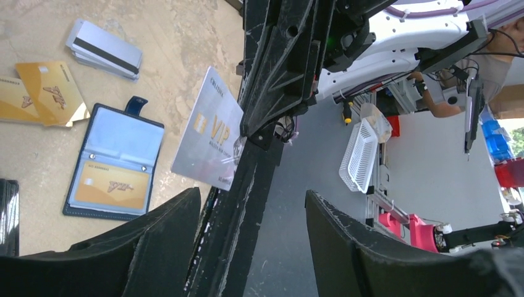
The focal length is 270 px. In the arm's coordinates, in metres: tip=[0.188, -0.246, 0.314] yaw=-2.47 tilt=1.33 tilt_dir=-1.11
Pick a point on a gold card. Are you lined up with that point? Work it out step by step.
Gold card: at (46, 77)
Spot straight below the gripper: (111, 236)
Error right in the image ≈ -0.123 m
Error up in the image ≈ 0.189 m
Image right, in the arm's axes = (cos(yaw), sin(yaw)) = (cos(-2.47), sin(-2.47)) = (-0.783, -0.622)
Image up, in the arm's axes = (-sin(yaw), cos(yaw)) = (0.622, -0.783)
Move = error right × image right + error up × image up = -0.123 × (-0.783, -0.622) + 0.189 × (0.622, -0.783) = (0.214, -0.071) m
Target = tip + move = (0.188, -0.246) + (0.214, -0.071) = (0.402, -0.317) m
Distance to move = √(0.214² + (-0.071)²) = 0.225 m
Lined up (within 0.02 m)? 0.225 ≥ 0.02, so no
